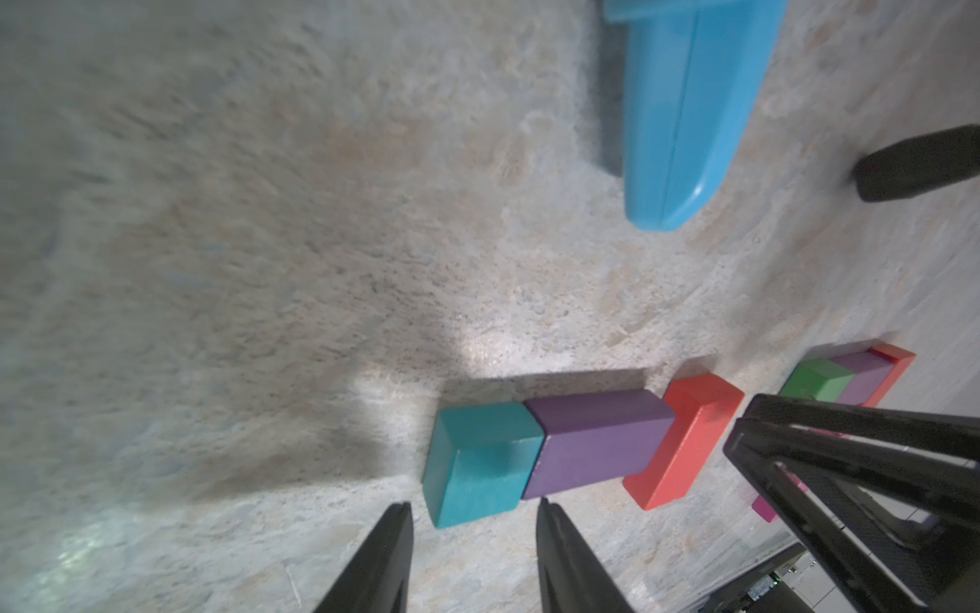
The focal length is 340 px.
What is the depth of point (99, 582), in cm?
8.0
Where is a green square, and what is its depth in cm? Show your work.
Location: (818, 379)
Edges: (791, 375), (849, 383)
Size in the image = √((849 − 791)² + (383 − 375)²) = 59 px
True size ≈ 3.1 cm
Distance = focal length × true size ÷ size in the image = 340 × 3.1 ÷ 59 = 17.9 cm
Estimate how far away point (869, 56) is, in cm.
10.1
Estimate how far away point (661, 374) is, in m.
0.14
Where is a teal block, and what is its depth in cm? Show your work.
Location: (488, 439)
Edges: (425, 470), (536, 459)
Size in the image = √((536 − 425)² + (470 − 459)²) = 112 px
True size ≈ 3.3 cm
Distance = focal length × true size ÷ size in the image = 340 × 3.3 ÷ 112 = 10.0 cm
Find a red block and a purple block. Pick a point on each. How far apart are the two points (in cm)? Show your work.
Red block: pixel (702, 399), depth ≈ 13.2 cm
Purple block: pixel (604, 430), depth ≈ 10.9 cm
Gap in the image plane ≈ 4.7 cm
Depth gap = 13.2 − 10.9 = 2.3 cm
Total distance = √(gap in the image plane² + depth gap²) = √(4.7² + 2.3²) = 5.2 cm
